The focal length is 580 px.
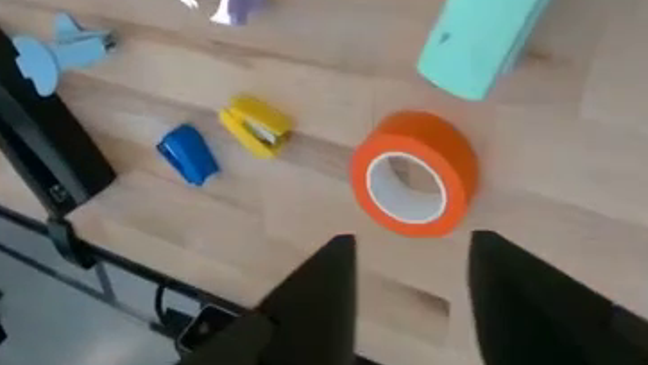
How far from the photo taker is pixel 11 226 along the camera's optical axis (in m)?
0.64

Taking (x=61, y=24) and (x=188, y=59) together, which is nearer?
(x=188, y=59)

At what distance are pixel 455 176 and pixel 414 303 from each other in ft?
0.44

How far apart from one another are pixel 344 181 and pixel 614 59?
16.5 cm

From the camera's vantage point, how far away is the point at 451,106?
27.6 cm

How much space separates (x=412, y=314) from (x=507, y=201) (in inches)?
4.86

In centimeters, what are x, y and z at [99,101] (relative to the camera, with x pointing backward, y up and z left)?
(-42.0, 5.8, 15.9)

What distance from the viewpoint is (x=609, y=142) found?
245mm

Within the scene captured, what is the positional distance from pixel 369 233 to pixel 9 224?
0.46 metres

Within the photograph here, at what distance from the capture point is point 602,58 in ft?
0.74

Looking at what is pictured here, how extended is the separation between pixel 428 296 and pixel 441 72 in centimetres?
19.4

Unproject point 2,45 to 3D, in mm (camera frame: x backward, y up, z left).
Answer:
(-416, 97, 226)

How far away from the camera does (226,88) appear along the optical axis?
34.8 cm

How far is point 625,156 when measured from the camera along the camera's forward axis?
24.5 cm

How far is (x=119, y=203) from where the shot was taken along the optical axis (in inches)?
19.34

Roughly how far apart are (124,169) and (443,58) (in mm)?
324

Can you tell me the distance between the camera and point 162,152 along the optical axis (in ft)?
1.25

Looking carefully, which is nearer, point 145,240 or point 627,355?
point 627,355

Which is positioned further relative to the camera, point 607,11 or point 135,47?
point 135,47

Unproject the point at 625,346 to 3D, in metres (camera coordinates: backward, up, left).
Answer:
(-0.062, -0.018, -0.033)

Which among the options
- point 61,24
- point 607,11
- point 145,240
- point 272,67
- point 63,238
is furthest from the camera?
point 63,238

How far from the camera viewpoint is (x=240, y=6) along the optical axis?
0.919 feet

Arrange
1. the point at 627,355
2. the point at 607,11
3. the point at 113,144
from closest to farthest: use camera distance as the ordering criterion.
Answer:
the point at 627,355, the point at 607,11, the point at 113,144
